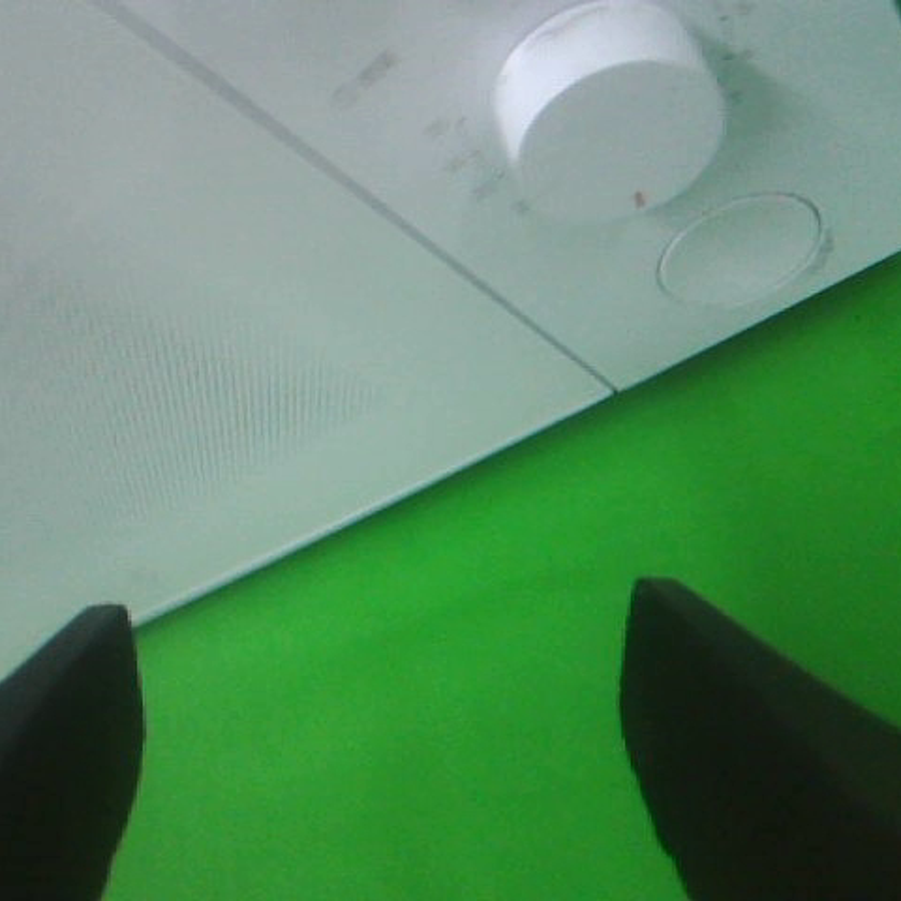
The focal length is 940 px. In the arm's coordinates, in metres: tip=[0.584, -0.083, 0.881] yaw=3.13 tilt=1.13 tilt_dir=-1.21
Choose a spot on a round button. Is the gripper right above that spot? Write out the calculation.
Round button: pixel (742, 248)
Going straight down, the gripper lands at: (719, 849)
Error right in the image ≈ 0.052 m
Error up in the image ≈ 0.100 m
Image right, in the arm's axes = (cos(yaw), sin(yaw)) = (cos(3.13), sin(3.13)) = (-1.000, 0.012)
Image up, in the arm's axes = (-sin(yaw), cos(yaw)) = (-0.012, -1.000)
Move = error right × image right + error up × image up = 0.052 × (-1.000, 0.012) + 0.100 × (-0.012, -1.000) = (-0.053, -0.099) m
Target = tip + move = (0.584, -0.083) + (-0.053, -0.099) = (0.531, -0.182) m
Distance to move = √((-0.053)² + (-0.099)²) = 0.112 m
Lined up (within 0.02 m)? 0.112 ≥ 0.02, so no
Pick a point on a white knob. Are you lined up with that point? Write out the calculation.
White knob: pixel (609, 85)
Going straight down, the gripper lands at: (719, 849)
Error right in the image ≈ 0.048 m (as if seen from straight overhead; perspective puts the point's pixel left of the landing spot)
Error up in the image ≈ 0.084 m
Image right, in the arm's axes = (cos(yaw), sin(yaw)) = (cos(3.13), sin(3.13)) = (-1.000, 0.012)
Image up, in the arm's axes = (-sin(yaw), cos(yaw)) = (-0.012, -1.000)
Move = error right × image right + error up × image up = 0.048 × (-1.000, 0.012) + 0.084 × (-0.012, -1.000) = (-0.049, -0.083) m
Target = tip + move = (0.584, -0.083) + (-0.049, -0.083) = (0.535, -0.166) m
Distance to move = √((-0.049)² + (-0.083)²) = 0.096 m
Lined up (within 0.02 m)? 0.096 ≥ 0.02, so no
